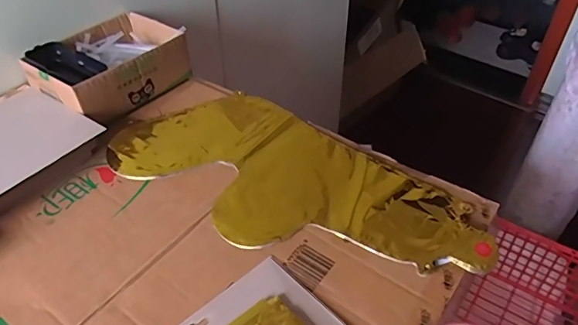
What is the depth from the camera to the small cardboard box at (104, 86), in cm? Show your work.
Edges: (42, 91), (184, 29)
Real size across the view ≈ 21.7 cm
Size in the image = √((184 - 42)² + (91 - 29)²) = 155 px
Focal length ≈ 450 px
Distance = focal length · real size / size in the image = 450 · 21.7 / 155 = 63.0 cm
